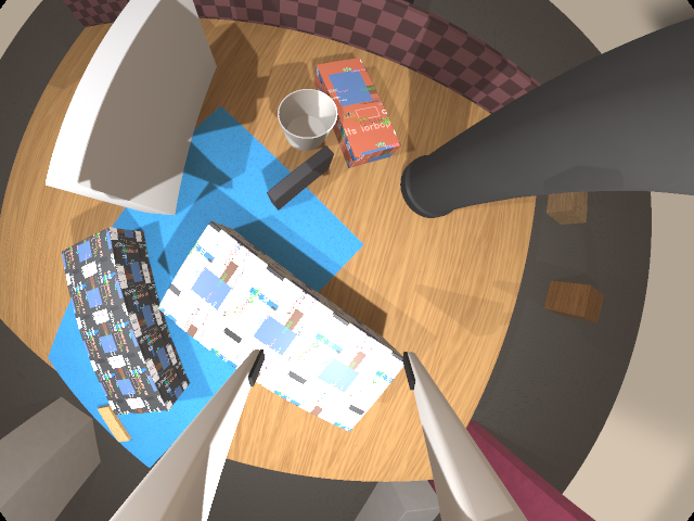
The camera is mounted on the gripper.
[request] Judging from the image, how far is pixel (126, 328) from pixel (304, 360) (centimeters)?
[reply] approx. 20.8 centimeters
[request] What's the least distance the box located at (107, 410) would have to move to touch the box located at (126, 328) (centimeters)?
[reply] approx. 9.6 centimeters
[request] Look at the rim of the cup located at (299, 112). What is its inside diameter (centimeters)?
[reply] approx. 6.7 centimeters
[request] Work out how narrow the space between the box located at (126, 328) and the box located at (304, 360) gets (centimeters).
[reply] approx. 4.9 centimeters
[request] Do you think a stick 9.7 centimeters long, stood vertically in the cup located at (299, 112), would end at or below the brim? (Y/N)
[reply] N
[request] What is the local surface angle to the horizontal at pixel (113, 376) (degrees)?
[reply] approx. 0°
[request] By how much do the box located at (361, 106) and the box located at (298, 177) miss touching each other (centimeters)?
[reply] approx. 2.7 centimeters
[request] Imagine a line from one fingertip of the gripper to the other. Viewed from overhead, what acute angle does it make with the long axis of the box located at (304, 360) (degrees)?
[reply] approx. 36°
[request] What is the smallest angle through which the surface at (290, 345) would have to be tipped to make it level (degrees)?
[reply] approx. 0°
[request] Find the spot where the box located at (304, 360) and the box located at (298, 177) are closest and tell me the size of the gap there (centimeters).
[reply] approx. 5.4 centimeters
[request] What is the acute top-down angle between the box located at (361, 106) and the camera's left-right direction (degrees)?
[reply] approx. 70°
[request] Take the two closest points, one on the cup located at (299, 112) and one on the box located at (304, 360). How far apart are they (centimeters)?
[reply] approx. 12.6 centimeters
